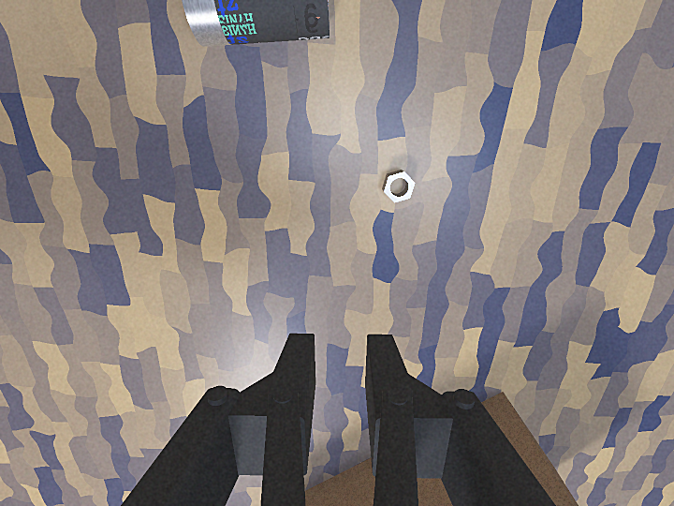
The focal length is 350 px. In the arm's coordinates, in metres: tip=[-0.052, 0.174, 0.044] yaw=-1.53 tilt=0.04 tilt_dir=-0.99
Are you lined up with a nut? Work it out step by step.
Nut: at (404, 192)
Spot straight below the gripper: (334, 234)
Gap right in the picture ~ 0.041 m
Gap up in the picture ~ 0.028 m
Picture right, in the arm's axes = (cos(yaw), sin(yaw)) = (cos(-1.53), sin(-1.53)) = (0.041, -0.999)
Picture up, in the arm's axes = (-sin(yaw), cos(yaw)) = (0.999, 0.041)
Move = gap right * picture right + gap up * picture up = 0.041 * (0.041, -0.999) + 0.028 * (0.999, 0.041) = (0.030, -0.040) m
Goal = tip + move = (-0.052, 0.174) + (0.030, -0.040) = (-0.022, 0.134) m
Length of the move = sqrt(0.030**2 + (-0.040)**2) = 0.050 m
Lined up (within 0.02 m)? 0.050 >= 0.02, so no
